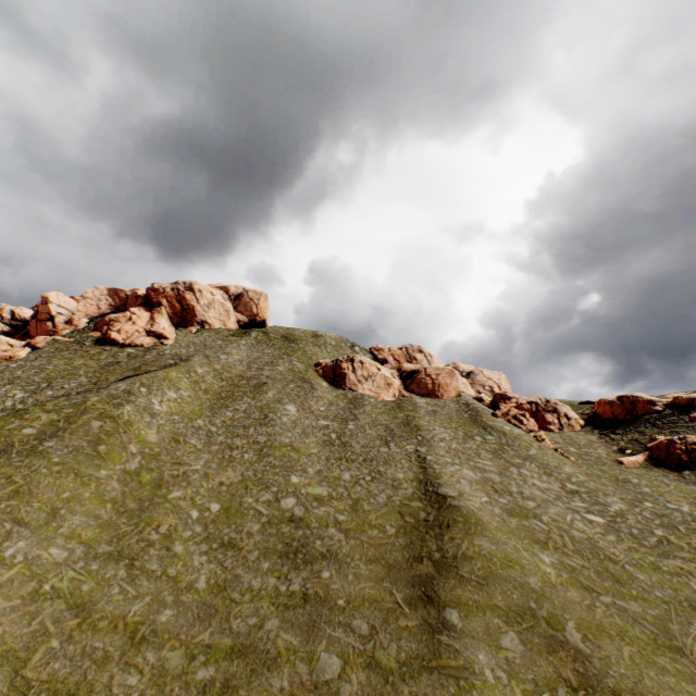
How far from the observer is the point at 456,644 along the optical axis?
1648cm

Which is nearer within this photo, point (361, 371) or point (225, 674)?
point (225, 674)

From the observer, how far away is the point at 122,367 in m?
54.7

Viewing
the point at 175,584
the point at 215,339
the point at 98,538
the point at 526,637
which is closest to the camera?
the point at 526,637

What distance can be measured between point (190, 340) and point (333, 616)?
57982 millimetres

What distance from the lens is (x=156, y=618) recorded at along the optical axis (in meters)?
18.1

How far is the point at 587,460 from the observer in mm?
39625

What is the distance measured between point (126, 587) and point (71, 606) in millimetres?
2455

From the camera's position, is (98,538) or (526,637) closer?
(526,637)

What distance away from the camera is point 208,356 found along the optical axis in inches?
2360

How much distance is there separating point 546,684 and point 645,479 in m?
30.0

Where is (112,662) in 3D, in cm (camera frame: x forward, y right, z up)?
(1574, -1065, -1424)

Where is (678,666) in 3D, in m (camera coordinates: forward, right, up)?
(16.08, 15.25, -14.70)

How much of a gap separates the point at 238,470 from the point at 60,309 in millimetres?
60715

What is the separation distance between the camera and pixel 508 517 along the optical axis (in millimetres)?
26266

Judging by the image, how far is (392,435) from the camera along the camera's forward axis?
132 ft

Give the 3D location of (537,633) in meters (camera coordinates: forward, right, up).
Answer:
(17.19, 9.37, -14.10)

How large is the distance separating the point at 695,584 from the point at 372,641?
67.7ft

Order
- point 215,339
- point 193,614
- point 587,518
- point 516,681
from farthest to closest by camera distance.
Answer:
point 215,339 > point 587,518 > point 193,614 > point 516,681

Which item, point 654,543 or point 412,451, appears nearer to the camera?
point 654,543

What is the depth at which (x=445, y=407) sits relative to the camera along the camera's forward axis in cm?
5034

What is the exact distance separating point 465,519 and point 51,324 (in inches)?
3072

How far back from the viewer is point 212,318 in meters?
75.8
